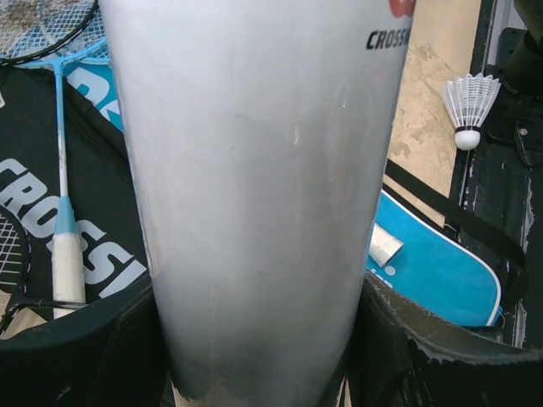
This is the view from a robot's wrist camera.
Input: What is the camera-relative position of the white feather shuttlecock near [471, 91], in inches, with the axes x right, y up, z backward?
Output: (8.1, 5.1, -16.0)
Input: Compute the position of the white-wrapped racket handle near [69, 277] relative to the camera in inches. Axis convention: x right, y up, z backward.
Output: (-8.2, -2.6, -13.5)
